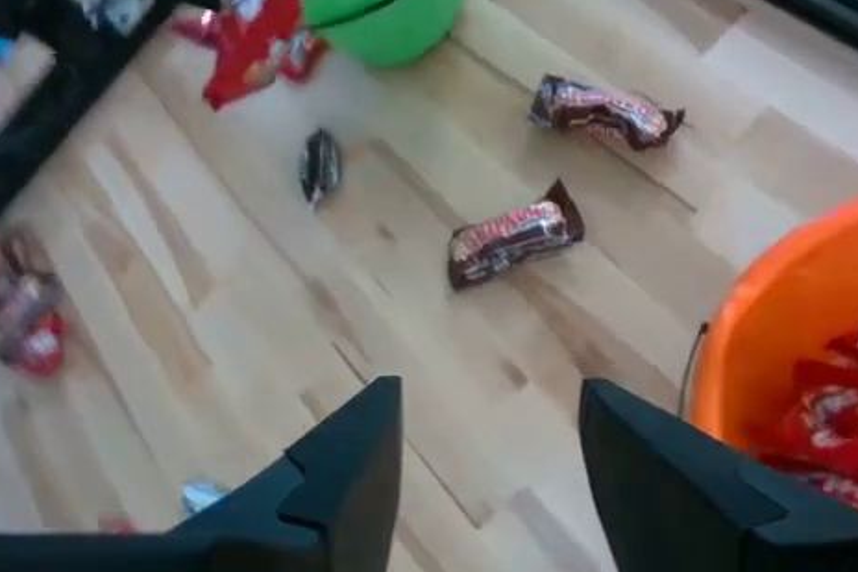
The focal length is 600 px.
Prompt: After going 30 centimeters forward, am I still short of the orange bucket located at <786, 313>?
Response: no

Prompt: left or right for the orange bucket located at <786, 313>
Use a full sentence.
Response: The side of the gripper that the orange bucket located at <786, 313> is on is the right.

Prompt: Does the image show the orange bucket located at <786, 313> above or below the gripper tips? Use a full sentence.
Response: In the image, the orange bucket located at <786, 313> is above the gripper tips.

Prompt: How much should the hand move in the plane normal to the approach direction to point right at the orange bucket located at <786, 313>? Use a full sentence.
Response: The sideways and vertical offset from the gripper's axis to the orange bucket located at <786, 313> is 13.0 centimeters right and 3.4 centimeters down.

